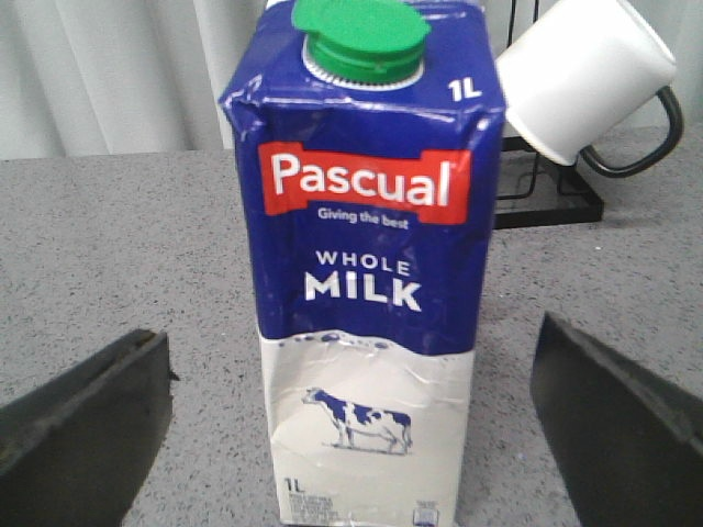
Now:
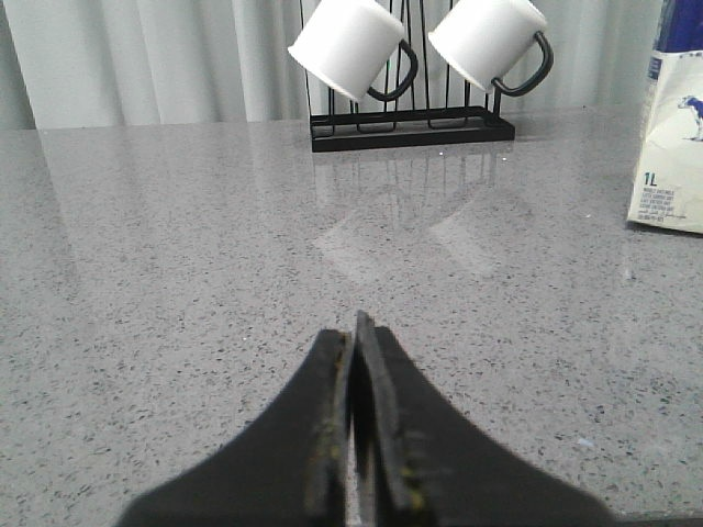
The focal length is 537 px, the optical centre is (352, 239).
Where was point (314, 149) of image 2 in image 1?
hidden
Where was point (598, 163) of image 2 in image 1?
out of view
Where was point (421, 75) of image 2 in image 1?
hidden
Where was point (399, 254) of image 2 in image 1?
out of view
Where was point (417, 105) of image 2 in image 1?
hidden
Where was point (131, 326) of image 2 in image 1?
out of view
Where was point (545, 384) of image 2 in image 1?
out of view
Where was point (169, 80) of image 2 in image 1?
[114, 99]
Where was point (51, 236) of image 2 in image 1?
out of view
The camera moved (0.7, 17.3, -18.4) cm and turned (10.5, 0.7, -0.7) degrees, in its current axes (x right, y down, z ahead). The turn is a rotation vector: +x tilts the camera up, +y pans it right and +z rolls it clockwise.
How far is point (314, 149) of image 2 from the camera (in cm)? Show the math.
Same point in image 1: hidden, so can't triangulate
Depth ≈ 58.8 cm
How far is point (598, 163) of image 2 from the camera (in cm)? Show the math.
Same point in image 1: out of view, so can't triangulate
Depth ≈ 50.5 cm
